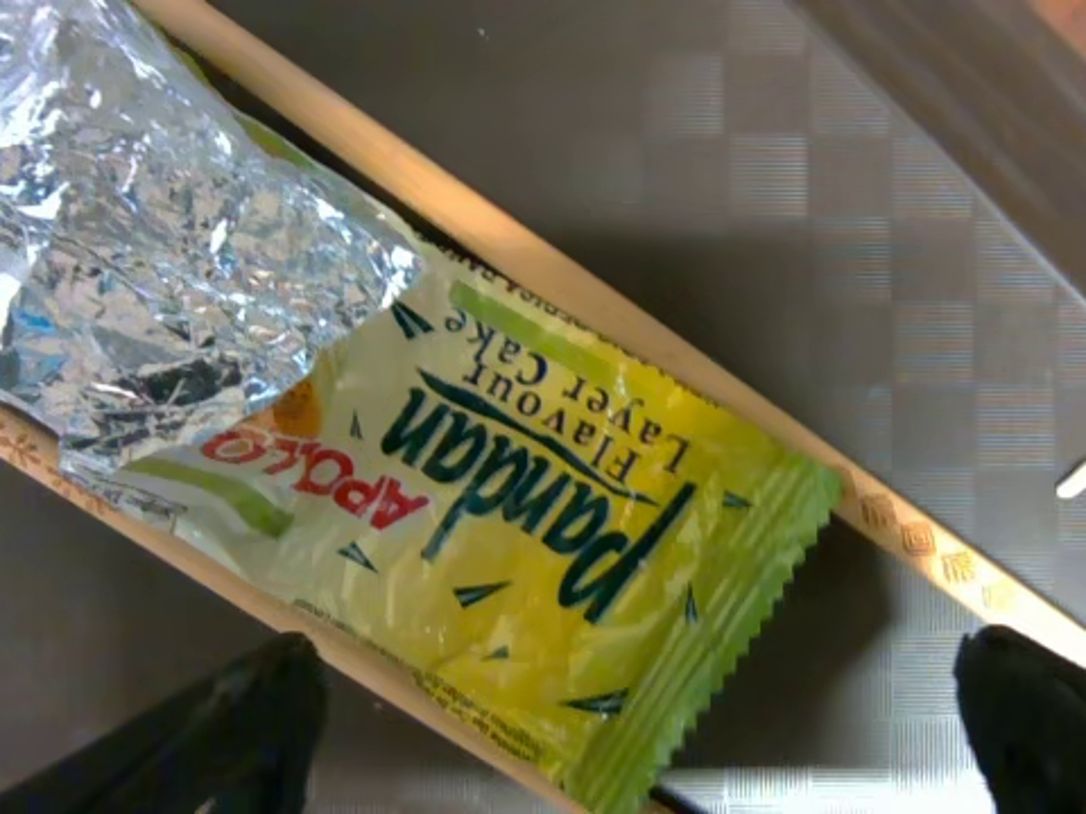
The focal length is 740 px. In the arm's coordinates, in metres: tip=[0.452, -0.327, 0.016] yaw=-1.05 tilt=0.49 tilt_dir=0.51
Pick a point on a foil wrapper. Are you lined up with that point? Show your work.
Foil wrapper: pixel (148, 258)
Spot straight below the gripper: (636, 655)
Error right in the picture ≈ -0.063 m
Error up in the picture ≈ 0.052 m
Picture right, in the arm's axes = (cos(yaw), sin(yaw)) = (cos(-1.05), sin(-1.05)) = (0.498, -0.867)
Picture up, in the arm's axes = (-sin(yaw), cos(yaw)) = (0.867, 0.498)
Move = error right × picture right + error up × picture up = -0.063 × (0.498, -0.867) + 0.052 × (0.867, 0.498) = (0.014, 0.081) m
Goal = tip + move = (0.452, -0.327) + (0.014, 0.081) = (0.466, -0.246) m
Distance to move = √(0.014² + 0.081²) = 0.082 m
Lined up (within 0.02 m)? 0.082 ≥ 0.02, so no
